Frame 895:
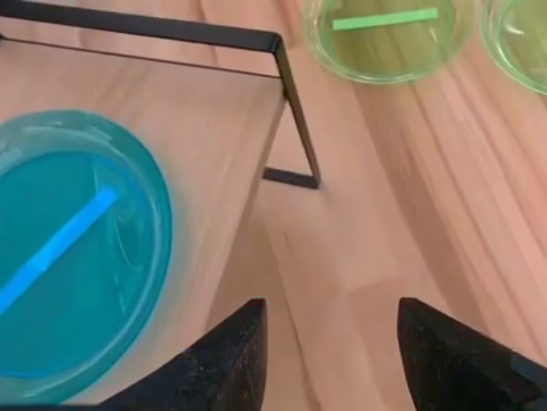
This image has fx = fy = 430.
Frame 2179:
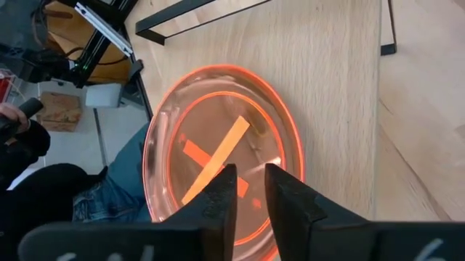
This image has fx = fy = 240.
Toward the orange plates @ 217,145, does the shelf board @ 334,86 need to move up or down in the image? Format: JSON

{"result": "down"}

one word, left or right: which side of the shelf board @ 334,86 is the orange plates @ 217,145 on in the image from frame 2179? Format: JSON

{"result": "left"}

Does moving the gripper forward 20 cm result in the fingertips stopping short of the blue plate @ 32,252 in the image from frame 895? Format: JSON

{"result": false}

